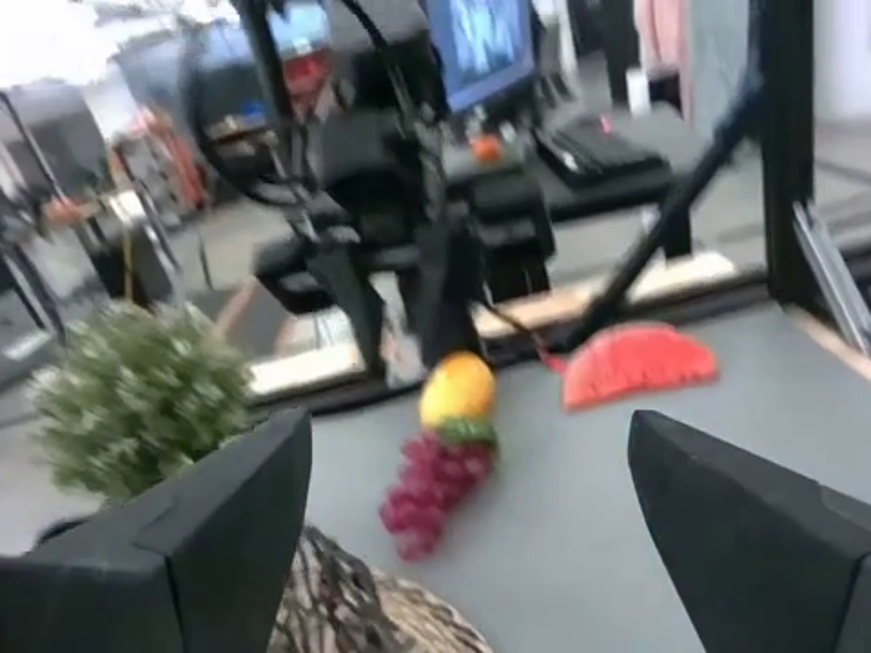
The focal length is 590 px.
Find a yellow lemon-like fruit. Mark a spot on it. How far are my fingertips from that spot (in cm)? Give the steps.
Where the fingertips would meet: pixel (473, 434), depth ≈ 11.0 cm
Yellow lemon-like fruit: pixel (459, 383), depth ≈ 56.8 cm
Forward = object depth - fingertip depth = 56.8 - 11.0 = 45.8 cm
Right of the fingertips ≈ 3.0 cm
Down from the fingertips ≈ 3.1 cm
Straight-line distance = sqrt(forward^2 + right^2 + down^2) = sqrt(45.8^2 + 3.0^2 + 3.1^2) = 46.0 cm
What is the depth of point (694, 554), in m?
0.085
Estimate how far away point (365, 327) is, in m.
0.361
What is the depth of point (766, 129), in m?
0.548
